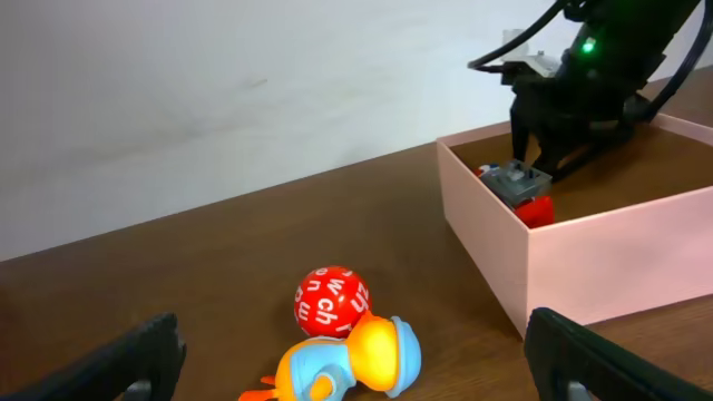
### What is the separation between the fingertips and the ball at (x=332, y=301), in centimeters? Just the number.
19.9

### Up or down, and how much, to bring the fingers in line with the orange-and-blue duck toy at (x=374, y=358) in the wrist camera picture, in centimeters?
13.2 down

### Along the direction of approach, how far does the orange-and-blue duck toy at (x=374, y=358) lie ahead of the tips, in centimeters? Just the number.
10.3

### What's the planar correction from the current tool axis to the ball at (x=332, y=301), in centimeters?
2.0 to the left, 12.6 down

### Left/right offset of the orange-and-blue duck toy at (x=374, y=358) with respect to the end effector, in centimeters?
1.2 to the right

